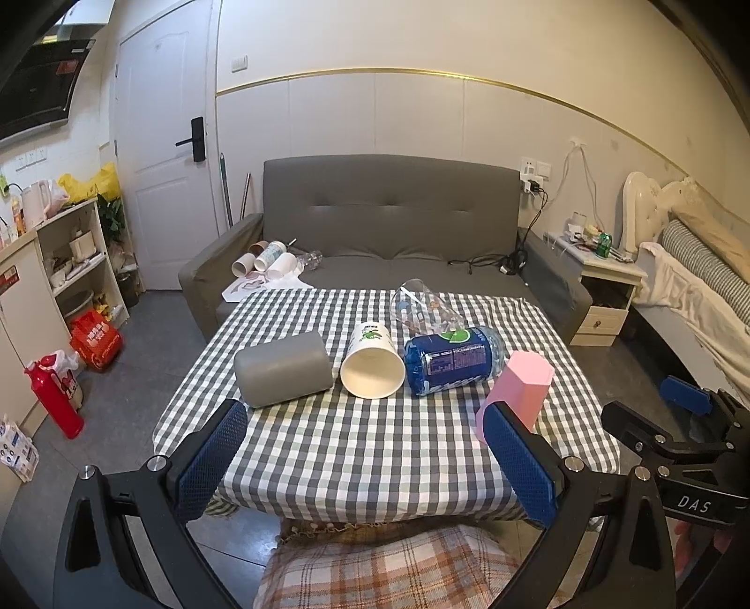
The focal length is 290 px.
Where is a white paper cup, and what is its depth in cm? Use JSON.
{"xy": [373, 368], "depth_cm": 32.6}
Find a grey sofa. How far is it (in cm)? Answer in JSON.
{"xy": [394, 220], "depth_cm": 118.2}
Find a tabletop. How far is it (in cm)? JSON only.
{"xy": [366, 445], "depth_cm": 28.0}
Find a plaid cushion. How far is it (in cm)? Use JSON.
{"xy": [399, 567], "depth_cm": 19.6}
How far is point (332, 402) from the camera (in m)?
0.330
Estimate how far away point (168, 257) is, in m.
1.538
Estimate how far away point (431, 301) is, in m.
0.405
